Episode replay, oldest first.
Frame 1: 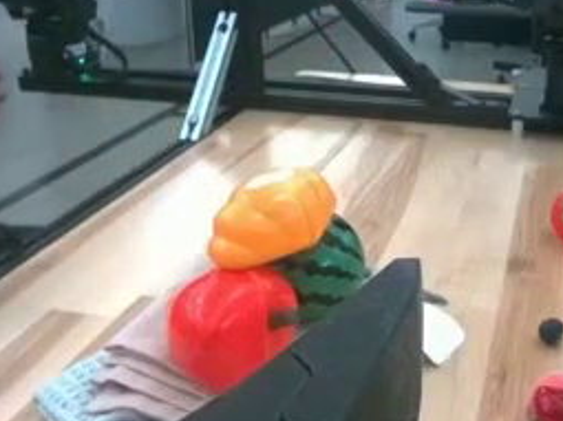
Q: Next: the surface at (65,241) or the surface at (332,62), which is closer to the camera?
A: The surface at (65,241).
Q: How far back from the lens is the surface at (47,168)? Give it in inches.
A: 28.4 inches.
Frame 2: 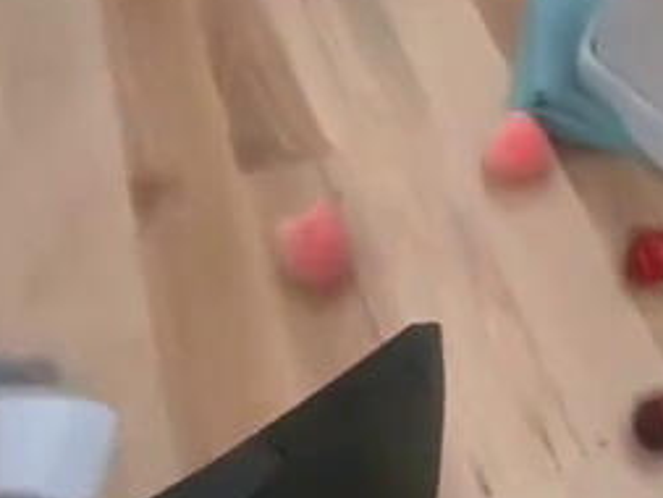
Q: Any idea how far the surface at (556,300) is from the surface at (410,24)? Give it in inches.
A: 6.7 inches.
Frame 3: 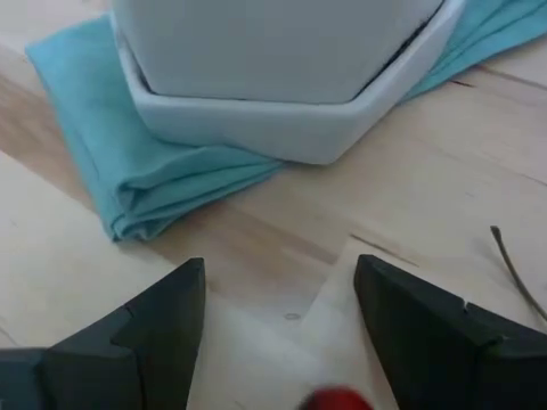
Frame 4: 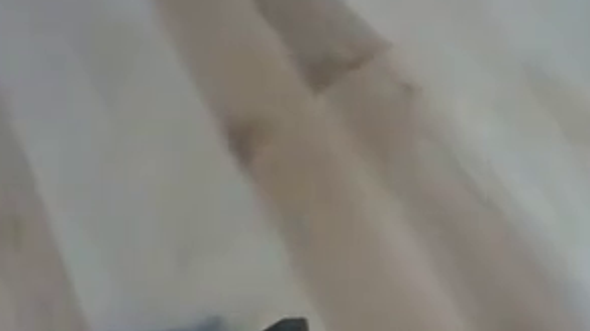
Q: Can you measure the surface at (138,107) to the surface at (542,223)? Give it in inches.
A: 7.7 inches.
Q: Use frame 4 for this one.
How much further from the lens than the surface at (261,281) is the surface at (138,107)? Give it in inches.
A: 2.6 inches.
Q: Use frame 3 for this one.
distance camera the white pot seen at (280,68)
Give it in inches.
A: 3.9 inches.
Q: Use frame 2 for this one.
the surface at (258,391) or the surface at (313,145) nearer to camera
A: The surface at (258,391).
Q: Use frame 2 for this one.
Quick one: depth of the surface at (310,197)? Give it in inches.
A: 14.4 inches.
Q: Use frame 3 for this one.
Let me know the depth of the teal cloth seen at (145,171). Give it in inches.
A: 4.2 inches.
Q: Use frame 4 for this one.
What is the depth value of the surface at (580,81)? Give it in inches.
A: 9.7 inches.
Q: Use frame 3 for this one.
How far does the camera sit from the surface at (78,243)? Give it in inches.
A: 4.8 inches.
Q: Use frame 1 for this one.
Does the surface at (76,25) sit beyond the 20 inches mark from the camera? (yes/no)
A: Yes.
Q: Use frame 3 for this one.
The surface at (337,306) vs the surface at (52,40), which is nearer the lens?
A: The surface at (337,306).
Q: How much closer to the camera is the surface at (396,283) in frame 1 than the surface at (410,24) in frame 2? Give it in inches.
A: 12.8 inches.
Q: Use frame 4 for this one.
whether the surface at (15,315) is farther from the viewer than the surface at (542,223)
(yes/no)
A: Yes.
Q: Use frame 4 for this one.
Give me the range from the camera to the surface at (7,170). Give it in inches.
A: 13.6 inches.
